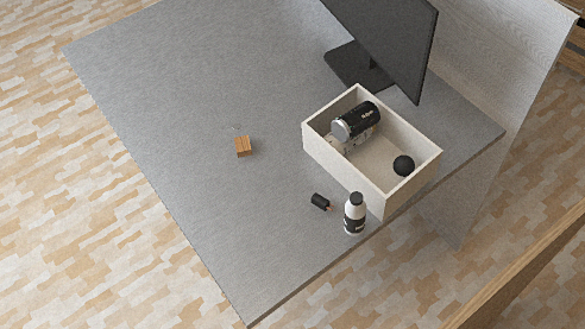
1. Please compute the straight-line distance between the bottle @ <354, 214> and the monitor @ <371, 13>.
Just about 0.55 metres.
2. Where along the depth axis is the bottle @ <354, 214>, counting from the camera?
Roughly 1.14 metres from the viewpoint.
3. What distance separates the ball @ <403, 165> from the camera?
Estimated at 1.27 metres.
4. From where the camera stands, is pixel <340, 55> or the can @ <356, 121> closer?
The can @ <356, 121>.
